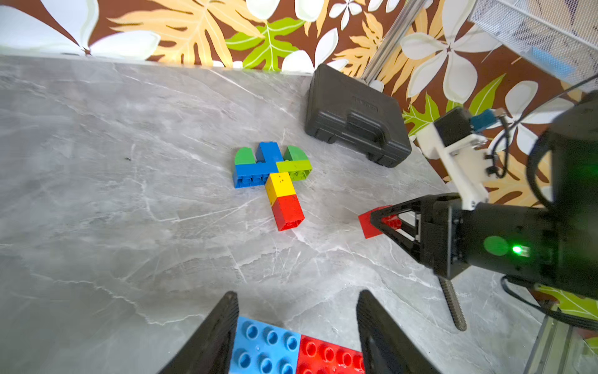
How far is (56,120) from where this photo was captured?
27.4cm

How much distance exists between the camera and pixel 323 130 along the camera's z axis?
422mm

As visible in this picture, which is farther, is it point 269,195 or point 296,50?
point 296,50

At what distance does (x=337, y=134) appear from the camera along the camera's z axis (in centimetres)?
42.8

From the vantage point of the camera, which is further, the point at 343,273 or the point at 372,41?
the point at 372,41

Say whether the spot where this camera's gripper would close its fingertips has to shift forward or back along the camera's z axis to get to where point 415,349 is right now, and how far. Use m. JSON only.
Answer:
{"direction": "back", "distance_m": 0.032}

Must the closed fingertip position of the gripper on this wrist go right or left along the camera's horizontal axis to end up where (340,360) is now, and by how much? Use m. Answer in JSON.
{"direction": "right", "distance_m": 0.034}

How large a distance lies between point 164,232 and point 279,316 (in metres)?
0.170

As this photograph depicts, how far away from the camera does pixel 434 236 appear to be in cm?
19.6

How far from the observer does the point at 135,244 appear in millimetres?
238

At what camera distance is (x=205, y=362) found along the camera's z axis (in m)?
0.063

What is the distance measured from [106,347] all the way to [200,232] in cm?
12.4

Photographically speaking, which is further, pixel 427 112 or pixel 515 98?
pixel 427 112

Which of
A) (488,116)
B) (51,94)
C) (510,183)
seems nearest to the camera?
(488,116)

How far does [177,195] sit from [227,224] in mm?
75

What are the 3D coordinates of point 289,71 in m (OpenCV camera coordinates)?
(-0.022, -0.290, 0.574)

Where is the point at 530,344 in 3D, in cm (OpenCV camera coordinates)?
(42.5, 27.2, 38.2)

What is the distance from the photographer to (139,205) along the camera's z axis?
10.24 inches

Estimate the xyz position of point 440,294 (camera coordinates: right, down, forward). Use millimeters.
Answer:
(248, 178, 364)

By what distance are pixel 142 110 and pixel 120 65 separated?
4.12 inches

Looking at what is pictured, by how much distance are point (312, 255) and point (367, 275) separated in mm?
96

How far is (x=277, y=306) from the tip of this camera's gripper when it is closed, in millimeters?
190

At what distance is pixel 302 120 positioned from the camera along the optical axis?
18.34 inches

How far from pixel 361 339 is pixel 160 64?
1.650ft

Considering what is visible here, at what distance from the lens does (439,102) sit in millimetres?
585

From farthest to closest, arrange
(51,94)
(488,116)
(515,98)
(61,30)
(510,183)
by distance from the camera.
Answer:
(510,183)
(515,98)
(61,30)
(51,94)
(488,116)

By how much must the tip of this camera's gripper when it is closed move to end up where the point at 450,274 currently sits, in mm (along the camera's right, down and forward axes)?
(140, 26, 96)
